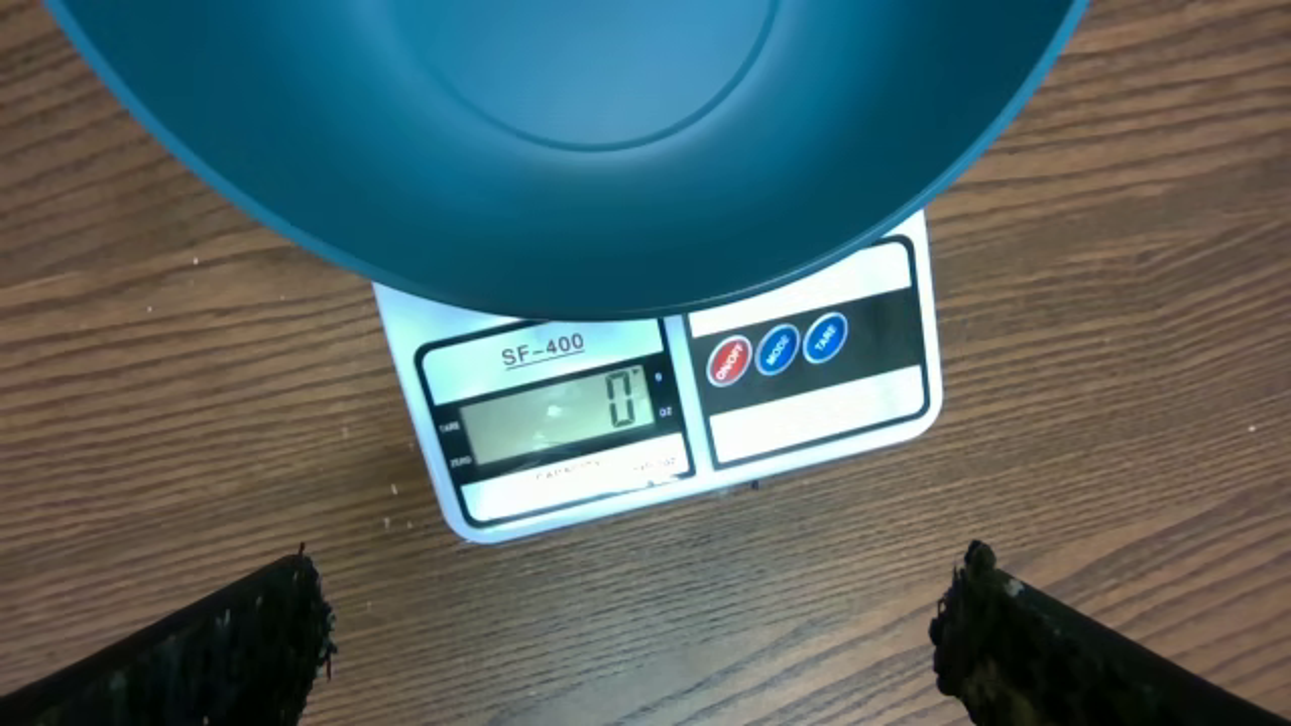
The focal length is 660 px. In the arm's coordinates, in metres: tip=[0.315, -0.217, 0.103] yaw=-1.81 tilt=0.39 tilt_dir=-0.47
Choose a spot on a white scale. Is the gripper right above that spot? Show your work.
White scale: at (590, 420)
Going straight down, the gripper lands at: (614, 457)
Offset right in the image ~ -0.008 m
Offset up in the image ~ 0.010 m
Image right, in the arm's axes = (cos(yaw), sin(yaw)) = (cos(-1.81), sin(-1.81)) = (-0.237, -0.972)
Image up, in the arm's axes = (-sin(yaw), cos(yaw)) = (0.972, -0.237)
Move = offset right * image right + offset up * image up = -0.008 * (-0.237, -0.972) + 0.010 * (0.972, -0.237) = (0.012, 0.005) m
Goal = tip + move = (0.315, -0.217) + (0.012, 0.005) = (0.327, -0.212) m
Length of the move = sqrt(0.012**2 + 0.005**2) = 0.013 m
Lined up (within 0.02 m)? 0.013 < 0.02, so yes
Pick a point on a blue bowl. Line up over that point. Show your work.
Blue bowl: at (571, 160)
Going straight down, the gripper lands at: (614, 457)
Offset right in the image ~ -0.013 m
Offset up in the image ~ 0.081 m
Image right, in the arm's axes = (cos(yaw), sin(yaw)) = (cos(-1.81), sin(-1.81)) = (-0.237, -0.972)
Image up, in the arm's axes = (-sin(yaw), cos(yaw)) = (0.972, -0.237)
Move = offset right * image right + offset up * image up = -0.013 * (-0.237, -0.972) + 0.081 * (0.972, -0.237) = (0.082, -0.007) m
Goal = tip + move = (0.315, -0.217) + (0.082, -0.007) = (0.397, -0.224) m
Length of the move = sqrt(0.082**2 + (-0.007)**2) = 0.082 m
Lined up before the move (within 0.02 m)? 0.082 >= 0.02, so no
